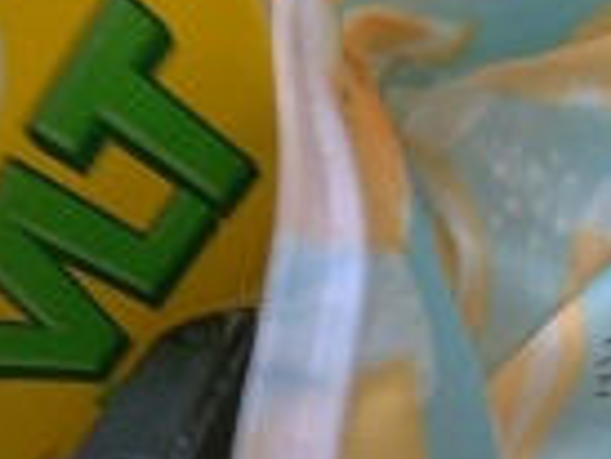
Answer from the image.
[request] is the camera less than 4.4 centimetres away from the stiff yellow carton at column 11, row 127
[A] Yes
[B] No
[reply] [B] No
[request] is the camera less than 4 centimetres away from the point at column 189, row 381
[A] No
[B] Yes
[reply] [A] No
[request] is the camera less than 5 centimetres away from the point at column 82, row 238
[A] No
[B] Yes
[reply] [A] No
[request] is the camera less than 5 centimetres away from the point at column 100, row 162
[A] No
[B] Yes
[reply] [A] No
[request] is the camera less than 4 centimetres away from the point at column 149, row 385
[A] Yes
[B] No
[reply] [B] No
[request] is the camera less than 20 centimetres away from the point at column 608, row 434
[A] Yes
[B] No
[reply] [A] Yes
